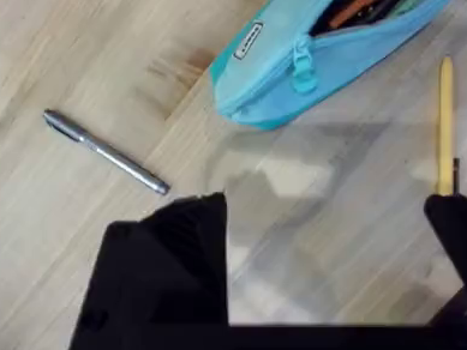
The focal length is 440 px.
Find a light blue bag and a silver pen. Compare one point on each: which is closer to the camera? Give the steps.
Light blue bag: at (281, 67), depth ≈ 30.9 cm
Silver pen: at (59, 121), depth ≈ 41.6 cm
Comparison: 30.9 < 41.6
Answer: light blue bag
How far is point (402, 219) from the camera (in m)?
0.37
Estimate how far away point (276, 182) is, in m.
0.39
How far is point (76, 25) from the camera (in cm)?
41.9
